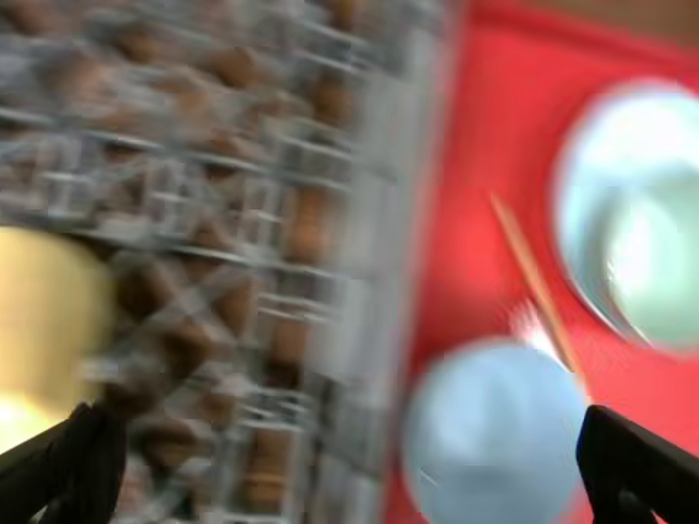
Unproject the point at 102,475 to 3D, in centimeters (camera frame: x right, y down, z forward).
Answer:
(-4.6, 4.0, 8.7)

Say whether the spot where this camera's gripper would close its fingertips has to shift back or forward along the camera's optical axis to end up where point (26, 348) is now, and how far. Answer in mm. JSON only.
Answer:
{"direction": "forward", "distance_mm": 70}

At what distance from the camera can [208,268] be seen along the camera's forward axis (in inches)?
10.56

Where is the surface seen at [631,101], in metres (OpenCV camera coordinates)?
(0.209, -0.119, 0.345)

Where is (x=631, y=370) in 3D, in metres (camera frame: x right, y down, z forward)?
(0.211, 0.081, 0.350)

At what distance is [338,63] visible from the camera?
284 millimetres

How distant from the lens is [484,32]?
1.055ft

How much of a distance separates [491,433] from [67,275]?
0.883 ft

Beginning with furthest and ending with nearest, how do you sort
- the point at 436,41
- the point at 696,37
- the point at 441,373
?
the point at 696,37
the point at 441,373
the point at 436,41

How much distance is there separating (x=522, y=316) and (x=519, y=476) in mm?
105

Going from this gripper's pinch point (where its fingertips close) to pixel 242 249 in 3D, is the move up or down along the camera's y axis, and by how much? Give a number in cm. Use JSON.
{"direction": "up", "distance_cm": 4.1}

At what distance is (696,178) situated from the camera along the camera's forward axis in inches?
12.39

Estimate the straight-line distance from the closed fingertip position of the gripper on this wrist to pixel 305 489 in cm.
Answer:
20.9

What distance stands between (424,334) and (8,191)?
24.4 cm

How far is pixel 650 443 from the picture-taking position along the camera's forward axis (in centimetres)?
7.4

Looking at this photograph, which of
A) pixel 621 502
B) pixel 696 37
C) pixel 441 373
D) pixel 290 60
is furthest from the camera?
pixel 696 37

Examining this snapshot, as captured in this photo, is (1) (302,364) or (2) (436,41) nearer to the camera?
(2) (436,41)

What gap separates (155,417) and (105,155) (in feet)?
0.476

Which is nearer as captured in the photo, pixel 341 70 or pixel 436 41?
pixel 436 41

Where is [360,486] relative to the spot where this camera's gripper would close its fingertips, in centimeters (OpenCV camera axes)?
(0.5, 5.8, 9.7)

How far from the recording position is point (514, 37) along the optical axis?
327 mm

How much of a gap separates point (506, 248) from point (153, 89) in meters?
0.240

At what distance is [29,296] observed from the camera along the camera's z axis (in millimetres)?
182

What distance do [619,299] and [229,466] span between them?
290 mm

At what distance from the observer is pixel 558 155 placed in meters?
0.336

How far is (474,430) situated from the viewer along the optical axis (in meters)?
0.313

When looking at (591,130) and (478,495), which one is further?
(591,130)
